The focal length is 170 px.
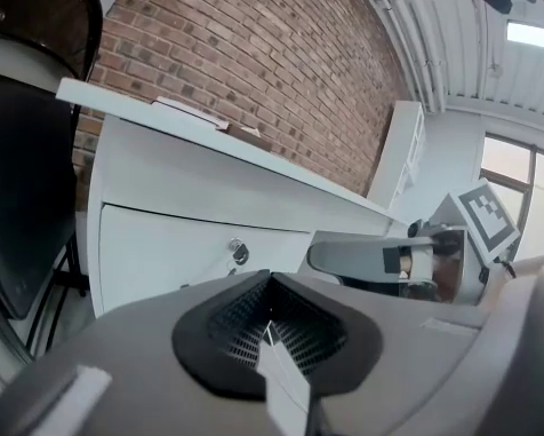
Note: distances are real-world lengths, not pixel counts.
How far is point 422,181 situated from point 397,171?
4.446ft

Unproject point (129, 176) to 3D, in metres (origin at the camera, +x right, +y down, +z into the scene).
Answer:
(-0.133, -0.034, 0.131)

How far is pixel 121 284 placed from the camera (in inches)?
6.52

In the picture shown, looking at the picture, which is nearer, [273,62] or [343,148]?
[273,62]

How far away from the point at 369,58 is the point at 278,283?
72.82 inches

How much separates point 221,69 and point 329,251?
0.783m

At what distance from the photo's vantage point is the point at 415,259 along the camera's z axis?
114mm

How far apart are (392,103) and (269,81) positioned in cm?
175.6

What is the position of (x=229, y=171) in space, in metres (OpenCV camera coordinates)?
(-0.048, -0.051, 0.183)

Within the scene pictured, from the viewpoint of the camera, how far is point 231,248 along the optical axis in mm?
230

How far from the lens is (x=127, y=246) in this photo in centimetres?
15.5

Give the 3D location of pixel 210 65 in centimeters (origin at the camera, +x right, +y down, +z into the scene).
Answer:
(-25.0, -59.6, 50.4)

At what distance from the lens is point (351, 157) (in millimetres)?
1326

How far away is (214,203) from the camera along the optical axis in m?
0.190

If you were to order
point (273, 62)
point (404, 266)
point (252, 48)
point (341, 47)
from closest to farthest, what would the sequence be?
point (404, 266) < point (252, 48) < point (273, 62) < point (341, 47)

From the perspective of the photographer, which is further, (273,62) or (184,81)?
(273,62)

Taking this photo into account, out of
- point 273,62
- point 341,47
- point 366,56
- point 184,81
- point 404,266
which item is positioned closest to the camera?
point 404,266

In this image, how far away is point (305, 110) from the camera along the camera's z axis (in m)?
0.861

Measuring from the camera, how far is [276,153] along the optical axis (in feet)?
2.881

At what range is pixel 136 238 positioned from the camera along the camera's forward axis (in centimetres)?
15.7

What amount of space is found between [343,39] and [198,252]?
151.1cm

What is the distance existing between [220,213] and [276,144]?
759 millimetres
